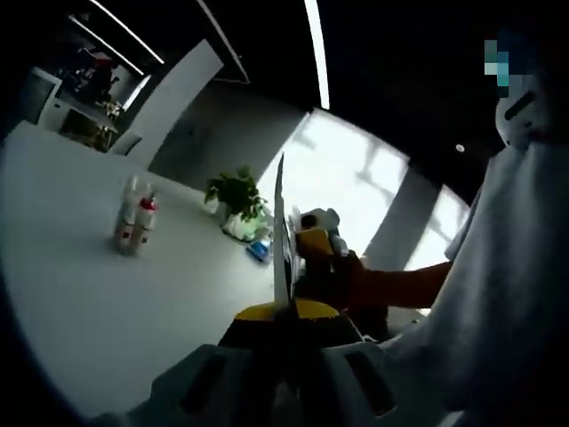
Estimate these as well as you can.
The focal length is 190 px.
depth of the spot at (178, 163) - 9.4 feet
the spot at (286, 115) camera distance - 9.0 feet
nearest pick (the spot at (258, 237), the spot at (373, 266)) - the spot at (258, 237)
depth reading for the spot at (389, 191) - 7.8 feet
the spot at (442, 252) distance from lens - 6.9 feet
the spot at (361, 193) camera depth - 8.1 feet
